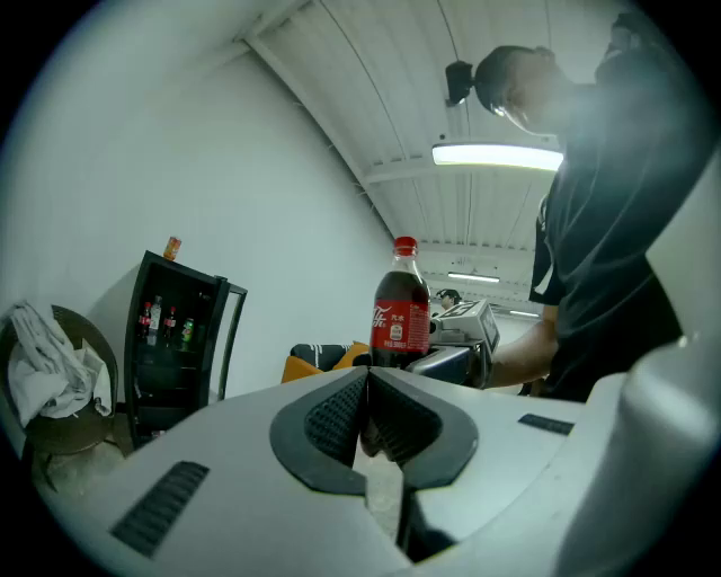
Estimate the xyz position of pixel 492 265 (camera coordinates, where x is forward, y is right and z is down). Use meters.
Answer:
(3.100, 2.771, -0.465)

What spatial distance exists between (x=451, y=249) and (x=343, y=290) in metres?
2.230

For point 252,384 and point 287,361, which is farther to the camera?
point 287,361

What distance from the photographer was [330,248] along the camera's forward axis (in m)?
1.831

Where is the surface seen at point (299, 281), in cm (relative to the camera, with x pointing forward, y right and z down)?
(152.1, -59.2, -5.6)

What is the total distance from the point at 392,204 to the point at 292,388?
2756 millimetres

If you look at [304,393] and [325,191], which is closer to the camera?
[304,393]

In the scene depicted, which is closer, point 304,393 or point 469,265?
point 304,393

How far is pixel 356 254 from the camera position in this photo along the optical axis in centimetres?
227.7

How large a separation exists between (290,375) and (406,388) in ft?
5.488

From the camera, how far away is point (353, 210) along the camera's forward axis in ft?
6.794

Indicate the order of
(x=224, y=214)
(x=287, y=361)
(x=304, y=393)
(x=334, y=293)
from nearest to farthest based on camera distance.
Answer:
1. (x=304, y=393)
2. (x=224, y=214)
3. (x=287, y=361)
4. (x=334, y=293)

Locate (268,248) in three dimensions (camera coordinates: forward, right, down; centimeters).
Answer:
(121.7, -73.8, -30.4)

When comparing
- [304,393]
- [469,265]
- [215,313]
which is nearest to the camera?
[304,393]

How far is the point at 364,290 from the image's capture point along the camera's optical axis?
256.8 cm

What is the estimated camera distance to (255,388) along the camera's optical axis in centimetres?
117.1

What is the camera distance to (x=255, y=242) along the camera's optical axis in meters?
1.116

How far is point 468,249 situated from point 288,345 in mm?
3211

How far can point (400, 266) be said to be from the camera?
0.565 feet

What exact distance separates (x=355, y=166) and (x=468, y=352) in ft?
6.996

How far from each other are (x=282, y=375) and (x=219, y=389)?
0.671 meters

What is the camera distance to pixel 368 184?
195.4 centimetres

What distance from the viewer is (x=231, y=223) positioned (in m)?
0.940
